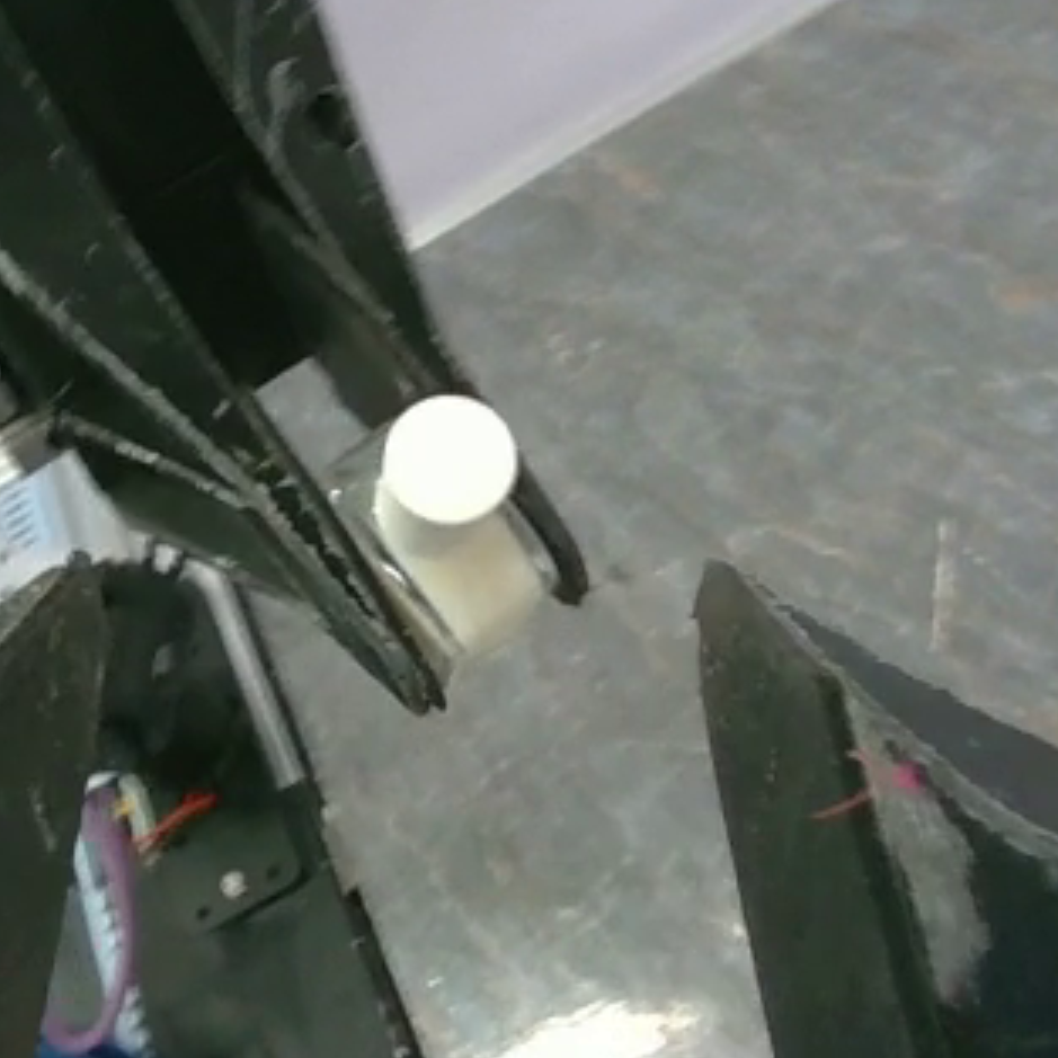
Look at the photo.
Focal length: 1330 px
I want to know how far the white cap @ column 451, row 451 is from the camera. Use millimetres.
166 mm
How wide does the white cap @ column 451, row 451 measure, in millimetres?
17 mm
